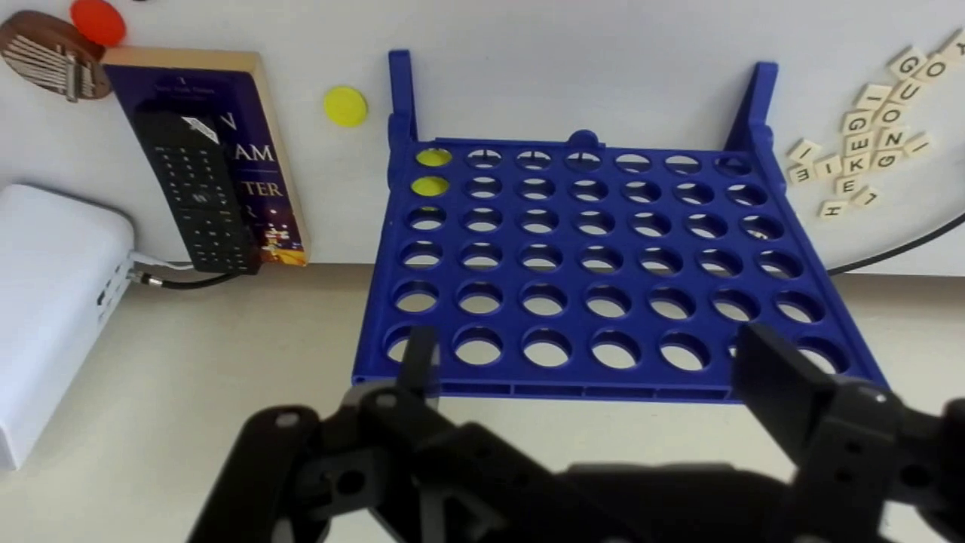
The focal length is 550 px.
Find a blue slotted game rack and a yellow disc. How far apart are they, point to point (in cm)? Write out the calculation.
Blue slotted game rack: pixel (654, 231), depth ≈ 35.1 cm
Yellow disc: pixel (343, 102), depth ≈ 42.3 cm
Difference in the image plane ≈ 24.0 cm
Depth difference = 42.3 - 35.1 = 7.2 cm
Distance = sqrt(difference in the image plane^2 + depth difference^2) = sqrt(24.0^2 + 7.2^2) = 25.1 cm
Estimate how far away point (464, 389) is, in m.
0.268
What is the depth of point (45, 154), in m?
0.464
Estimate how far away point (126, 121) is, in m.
0.440
